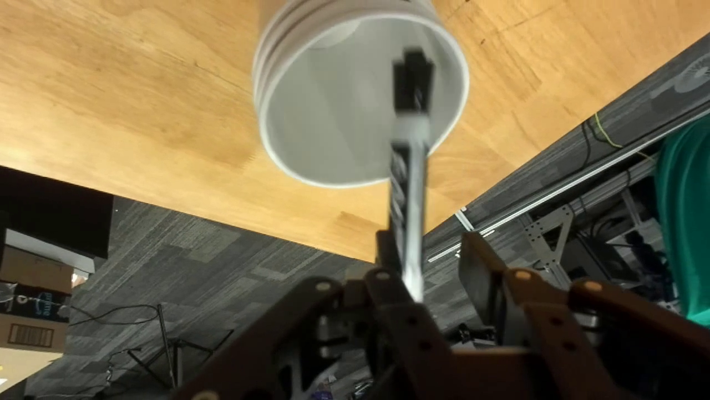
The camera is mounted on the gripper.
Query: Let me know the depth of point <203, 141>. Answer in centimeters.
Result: I'd say 33 cm.
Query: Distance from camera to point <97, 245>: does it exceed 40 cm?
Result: yes
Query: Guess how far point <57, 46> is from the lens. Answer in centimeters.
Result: Somewhere near 24 cm.
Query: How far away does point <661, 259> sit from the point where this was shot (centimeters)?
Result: It's roughly 280 cm from the lens.
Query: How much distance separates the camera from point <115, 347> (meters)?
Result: Looks like 2.48 m.
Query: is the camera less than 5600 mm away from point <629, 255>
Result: yes
